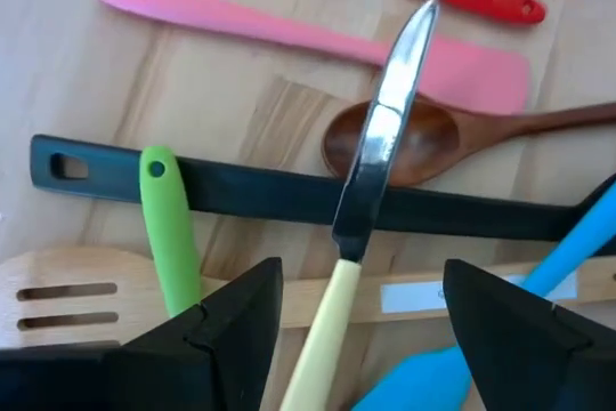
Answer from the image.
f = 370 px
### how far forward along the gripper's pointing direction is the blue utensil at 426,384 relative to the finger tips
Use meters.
0.031 m in the pointing direction.

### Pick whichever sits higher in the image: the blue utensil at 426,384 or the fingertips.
The fingertips are higher in the image.

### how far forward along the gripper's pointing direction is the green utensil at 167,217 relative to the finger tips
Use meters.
0.035 m in the pointing direction.

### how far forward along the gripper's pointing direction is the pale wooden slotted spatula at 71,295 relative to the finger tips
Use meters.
0.039 m in the pointing direction.

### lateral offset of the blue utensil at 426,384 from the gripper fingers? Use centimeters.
Roughly 3.2 cm to the right for the blue utensil at 426,384.

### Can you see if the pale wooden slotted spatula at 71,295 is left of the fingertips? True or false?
true

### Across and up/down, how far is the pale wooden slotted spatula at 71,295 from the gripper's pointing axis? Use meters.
To center the pale wooden slotted spatula at 71,295 on the tool axis, the gripper moves 0.123 m to the left and 0.034 m down.

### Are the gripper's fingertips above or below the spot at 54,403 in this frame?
In the frame, the gripper's fingertips are above the spot at 54,403.

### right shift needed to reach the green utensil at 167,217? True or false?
false

